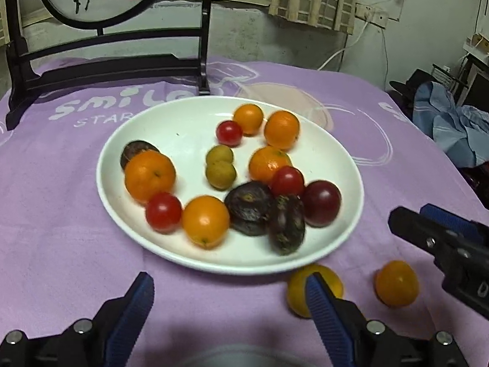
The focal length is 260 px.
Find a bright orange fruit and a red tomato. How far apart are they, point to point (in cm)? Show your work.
Bright orange fruit: at (150, 171), depth ≈ 19.5 cm
Red tomato: at (164, 207), depth ≈ 18.1 cm
Difference in the image plane ≈ 3.2 cm
Depth difference = 19.5 - 18.1 = 1.4 cm
Total distance = sqrt(difference in the image plane^2 + depth difference^2) = sqrt(3.2^2 + 1.4^2) = 3.5 cm
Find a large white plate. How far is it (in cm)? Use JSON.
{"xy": [180, 127], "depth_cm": 30.3}
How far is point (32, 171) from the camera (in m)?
0.234
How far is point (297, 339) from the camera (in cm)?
15.9
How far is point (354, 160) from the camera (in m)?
0.301
